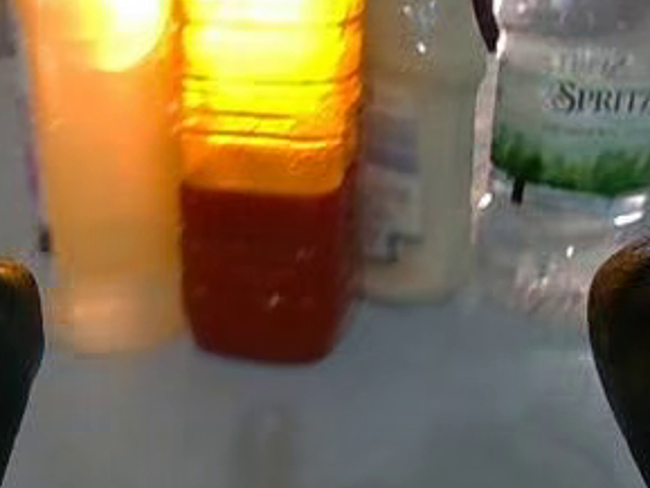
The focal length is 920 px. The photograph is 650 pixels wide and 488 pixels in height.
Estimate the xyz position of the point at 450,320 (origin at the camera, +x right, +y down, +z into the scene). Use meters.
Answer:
(0.043, 0.027, 0.320)

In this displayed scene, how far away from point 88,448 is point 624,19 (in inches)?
8.22

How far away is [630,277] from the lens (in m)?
0.097

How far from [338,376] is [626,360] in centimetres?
19.8

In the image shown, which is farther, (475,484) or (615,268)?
(475,484)

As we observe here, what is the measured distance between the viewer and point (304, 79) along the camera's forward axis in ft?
0.903

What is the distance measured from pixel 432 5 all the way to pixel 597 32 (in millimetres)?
53

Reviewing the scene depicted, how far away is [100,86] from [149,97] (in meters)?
0.016

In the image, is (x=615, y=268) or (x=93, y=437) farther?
(x=93, y=437)

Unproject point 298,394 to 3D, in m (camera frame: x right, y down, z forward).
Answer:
(-0.008, 0.046, 0.277)

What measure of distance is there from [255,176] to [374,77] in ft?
0.194

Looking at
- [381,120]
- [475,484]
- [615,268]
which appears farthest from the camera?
[381,120]

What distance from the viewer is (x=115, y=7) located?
10.45 inches

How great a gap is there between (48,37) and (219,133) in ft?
0.192

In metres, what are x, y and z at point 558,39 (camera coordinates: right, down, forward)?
(0.075, -0.066, 0.300)

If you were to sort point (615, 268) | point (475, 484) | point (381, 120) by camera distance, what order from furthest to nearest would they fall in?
point (381, 120) > point (475, 484) > point (615, 268)

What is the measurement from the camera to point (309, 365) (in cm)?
29.3

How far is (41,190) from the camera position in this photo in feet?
0.967

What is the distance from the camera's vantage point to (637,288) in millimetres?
95

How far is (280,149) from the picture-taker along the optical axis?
28.1cm

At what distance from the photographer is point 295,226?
0.286 m

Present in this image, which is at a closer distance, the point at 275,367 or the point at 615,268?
the point at 615,268

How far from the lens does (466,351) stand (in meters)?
0.301
